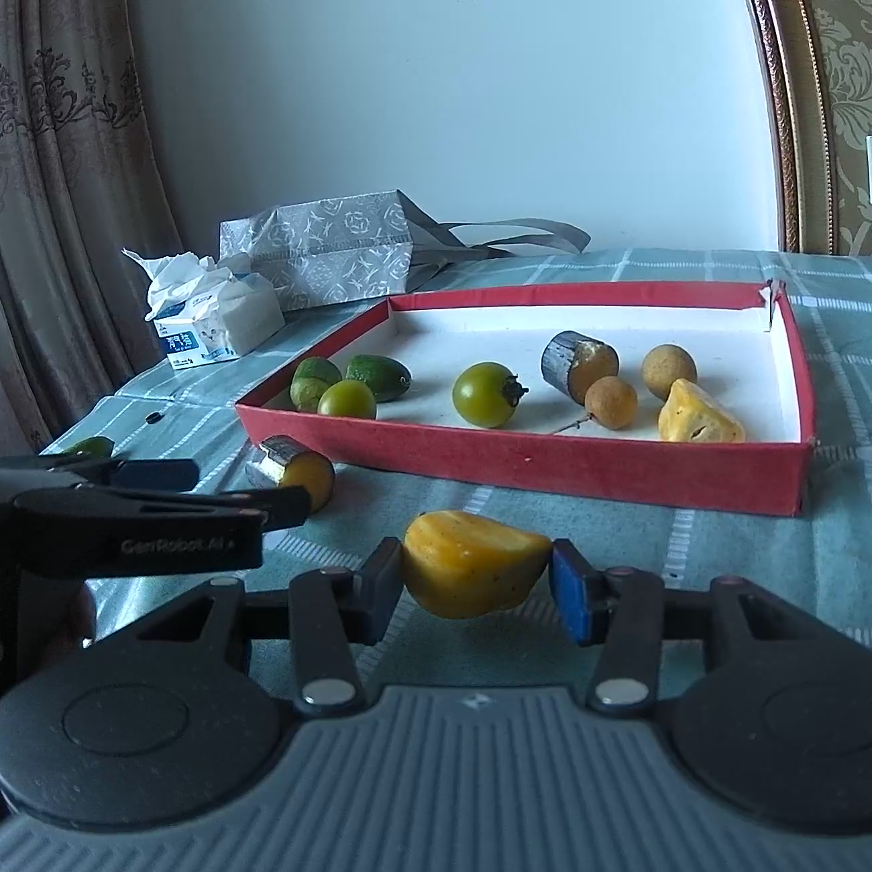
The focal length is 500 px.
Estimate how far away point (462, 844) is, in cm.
3.4
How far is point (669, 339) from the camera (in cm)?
31.3
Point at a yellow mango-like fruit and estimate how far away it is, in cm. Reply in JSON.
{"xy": [465, 564], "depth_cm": 12.5}
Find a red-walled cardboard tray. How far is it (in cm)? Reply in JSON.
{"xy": [740, 334], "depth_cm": 29.9}
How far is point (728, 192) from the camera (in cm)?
58.3
